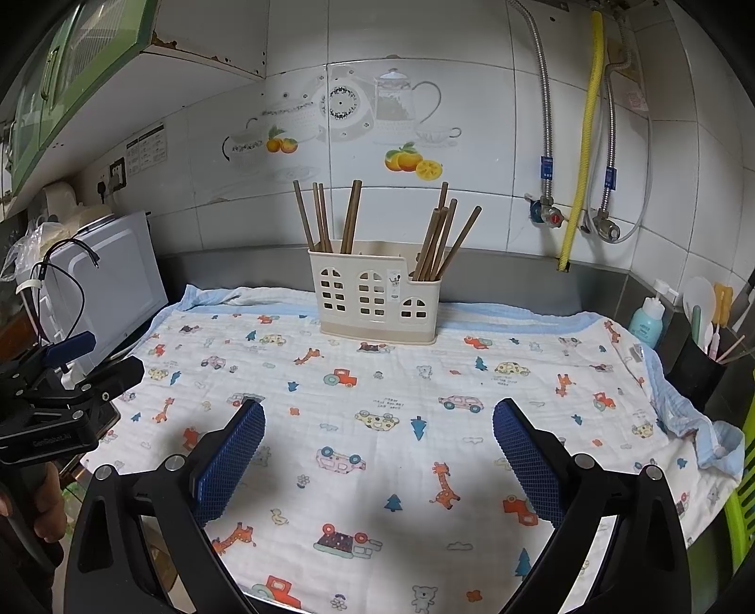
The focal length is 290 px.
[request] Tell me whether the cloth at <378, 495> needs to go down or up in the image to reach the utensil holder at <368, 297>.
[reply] Up.
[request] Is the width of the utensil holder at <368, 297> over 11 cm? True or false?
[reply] True.
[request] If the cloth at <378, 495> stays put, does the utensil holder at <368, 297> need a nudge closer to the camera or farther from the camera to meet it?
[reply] Closer.
